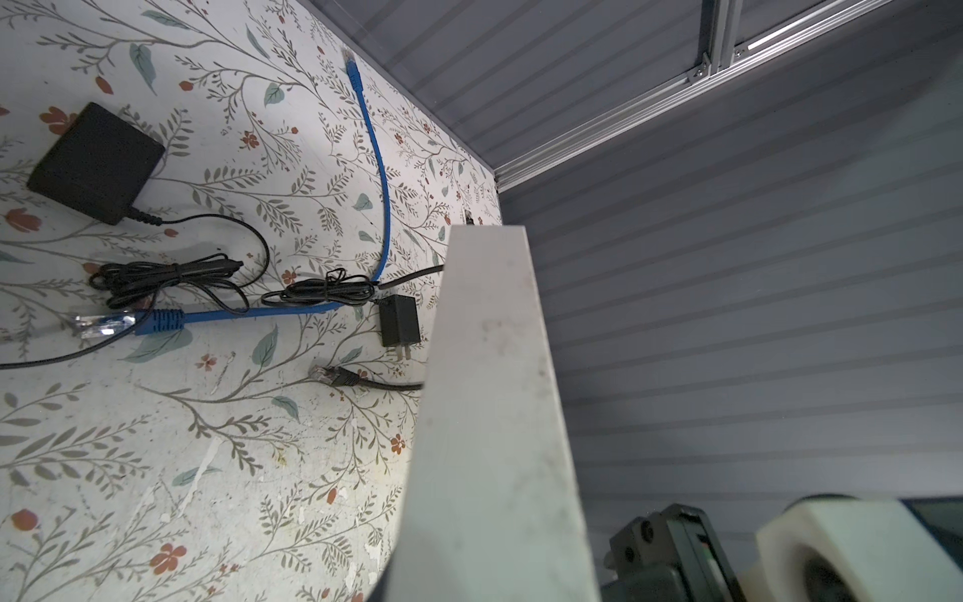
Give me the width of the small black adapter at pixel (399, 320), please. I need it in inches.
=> about 1.6 inches
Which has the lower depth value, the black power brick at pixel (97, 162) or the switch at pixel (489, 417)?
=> the switch
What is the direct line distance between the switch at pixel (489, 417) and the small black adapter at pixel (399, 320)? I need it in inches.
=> about 12.4 inches
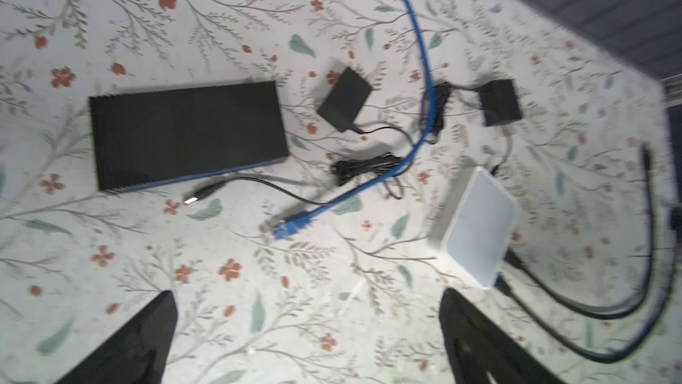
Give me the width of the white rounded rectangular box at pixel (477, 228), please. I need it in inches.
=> about 3.1 inches
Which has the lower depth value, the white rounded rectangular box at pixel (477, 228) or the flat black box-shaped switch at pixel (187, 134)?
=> the flat black box-shaped switch
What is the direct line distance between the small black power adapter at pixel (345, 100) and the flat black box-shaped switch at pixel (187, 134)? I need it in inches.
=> about 5.6 inches
